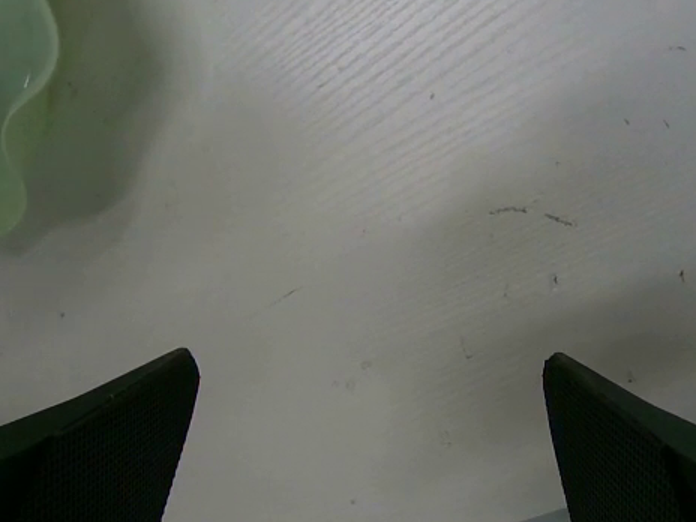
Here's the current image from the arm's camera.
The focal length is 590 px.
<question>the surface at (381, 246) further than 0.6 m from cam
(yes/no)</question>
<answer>no</answer>
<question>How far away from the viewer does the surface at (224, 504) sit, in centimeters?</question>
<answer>33.8 cm</answer>
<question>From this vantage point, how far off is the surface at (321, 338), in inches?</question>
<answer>11.5 in</answer>
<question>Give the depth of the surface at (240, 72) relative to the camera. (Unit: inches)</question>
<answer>10.8 in</answer>
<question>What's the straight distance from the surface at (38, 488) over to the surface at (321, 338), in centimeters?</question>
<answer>20.8 cm</answer>
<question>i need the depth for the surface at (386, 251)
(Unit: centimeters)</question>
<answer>27.1 cm</answer>
